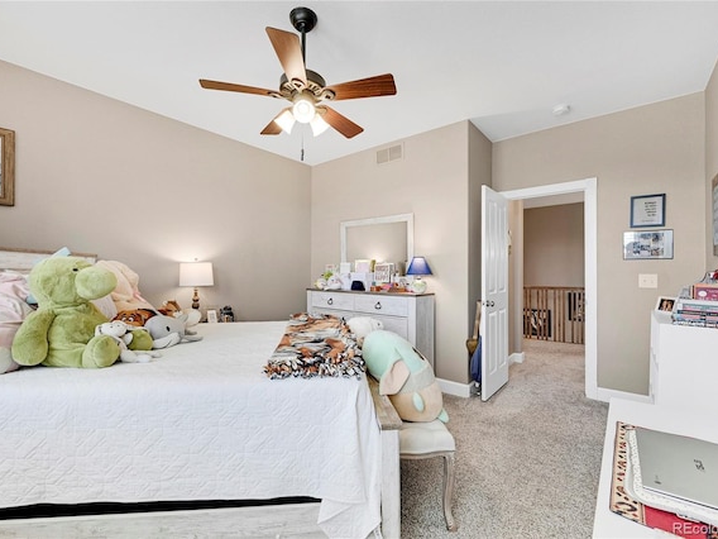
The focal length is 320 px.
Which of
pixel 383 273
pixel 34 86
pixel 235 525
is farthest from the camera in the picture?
pixel 383 273

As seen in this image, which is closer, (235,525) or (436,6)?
(235,525)

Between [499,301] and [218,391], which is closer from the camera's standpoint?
[218,391]

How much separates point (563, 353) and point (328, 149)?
4.41 metres

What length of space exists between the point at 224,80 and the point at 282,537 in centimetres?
292

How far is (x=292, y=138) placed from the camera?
3663mm

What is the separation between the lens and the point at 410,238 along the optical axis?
366 centimetres

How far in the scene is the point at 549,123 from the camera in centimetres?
328

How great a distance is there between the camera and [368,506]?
1.27 meters

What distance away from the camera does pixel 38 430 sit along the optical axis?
46.4 inches

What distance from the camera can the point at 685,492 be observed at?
656 millimetres

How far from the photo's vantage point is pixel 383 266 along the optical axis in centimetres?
381

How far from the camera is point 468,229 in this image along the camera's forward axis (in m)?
3.28

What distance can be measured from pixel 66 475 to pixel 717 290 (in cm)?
328

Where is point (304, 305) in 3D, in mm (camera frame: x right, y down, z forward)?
(-779, 507, 4531)

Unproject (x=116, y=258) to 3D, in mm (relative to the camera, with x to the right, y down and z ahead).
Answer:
(-2184, -97, 2851)

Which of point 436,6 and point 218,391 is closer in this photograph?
point 218,391

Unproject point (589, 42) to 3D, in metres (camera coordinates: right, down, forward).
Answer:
(1.48, -1.46, 2.11)

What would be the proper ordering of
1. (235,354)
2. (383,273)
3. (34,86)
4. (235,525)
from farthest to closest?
(383,273) → (34,86) → (235,354) → (235,525)

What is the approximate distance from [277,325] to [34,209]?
207 cm

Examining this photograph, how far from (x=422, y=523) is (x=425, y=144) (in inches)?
128

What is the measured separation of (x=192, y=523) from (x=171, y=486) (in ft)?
0.55

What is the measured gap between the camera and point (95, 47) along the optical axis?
84.3 inches
